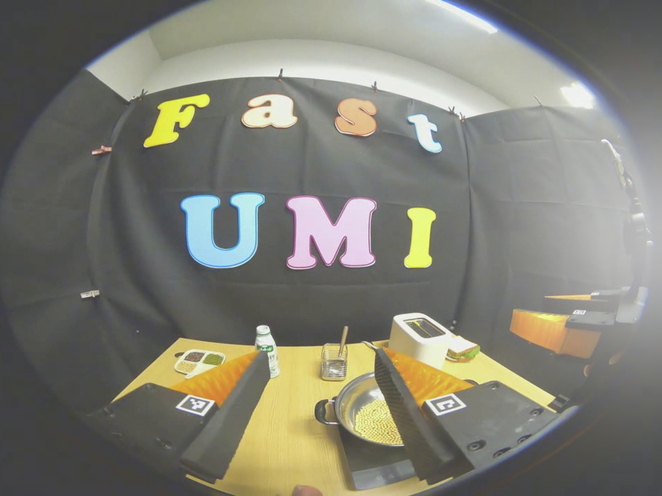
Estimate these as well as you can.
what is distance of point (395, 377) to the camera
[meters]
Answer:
0.10 meters.
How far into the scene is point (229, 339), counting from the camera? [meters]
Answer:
Point (229, 339) sits about 0.78 meters away.
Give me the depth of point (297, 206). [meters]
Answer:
Approximately 0.82 meters.
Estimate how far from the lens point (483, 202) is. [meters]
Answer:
Maybe 0.94 meters.
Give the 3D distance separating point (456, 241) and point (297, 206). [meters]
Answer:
approx 0.78 meters
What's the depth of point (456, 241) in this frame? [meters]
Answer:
Around 0.97 meters.
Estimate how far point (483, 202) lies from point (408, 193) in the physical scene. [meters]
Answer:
Around 0.46 meters, point to point.
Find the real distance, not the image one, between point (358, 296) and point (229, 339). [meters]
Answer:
Best guess: 0.58 meters.
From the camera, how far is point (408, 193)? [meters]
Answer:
0.91 meters or so.
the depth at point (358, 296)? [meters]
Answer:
It's roughly 0.88 meters from the lens.
